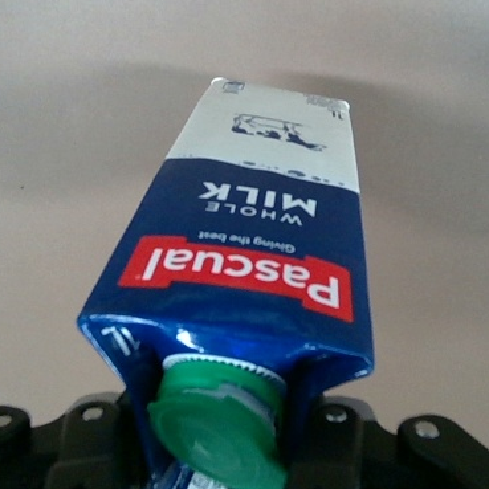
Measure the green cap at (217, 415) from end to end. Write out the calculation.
Physical size ≈ 2.9 cm
Opposite edges: (161, 384), (278, 450)
Apparent size = √((278 − 161)² + (450 − 384)²) = 134 px
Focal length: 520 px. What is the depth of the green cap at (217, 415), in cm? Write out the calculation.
Distance from the camera = focal length × physical size / apparent size = 520 × 2.9 / 134 = 11.3 cm
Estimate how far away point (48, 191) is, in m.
0.429
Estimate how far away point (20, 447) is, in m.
0.107
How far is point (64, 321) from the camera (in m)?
0.478
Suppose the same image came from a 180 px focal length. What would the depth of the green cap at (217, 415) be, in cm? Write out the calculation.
Distance from the camera = focal length × physical size / apparent size = 180 × 2.9 / 134 = 3.9 cm
